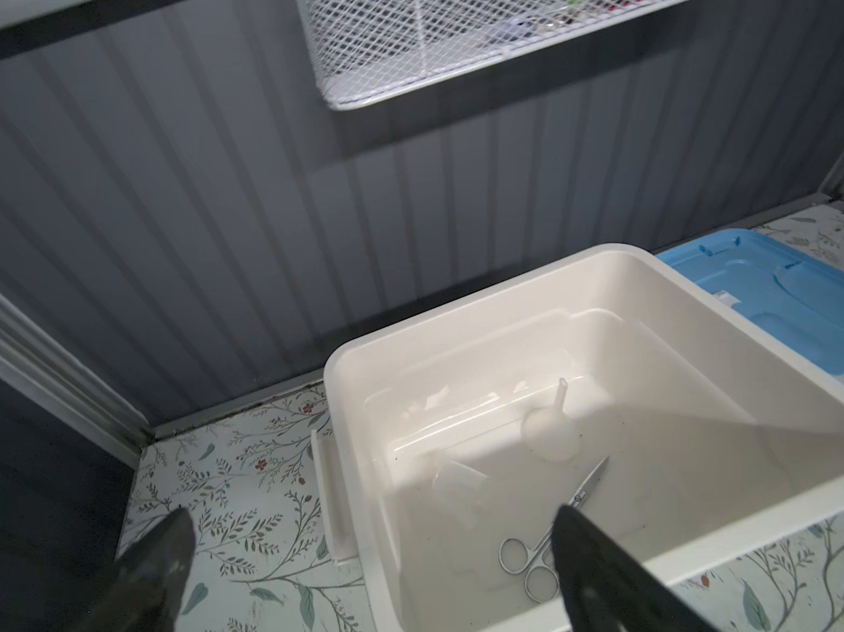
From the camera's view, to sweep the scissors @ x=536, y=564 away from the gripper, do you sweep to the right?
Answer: yes
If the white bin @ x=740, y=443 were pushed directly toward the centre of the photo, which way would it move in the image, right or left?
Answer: left
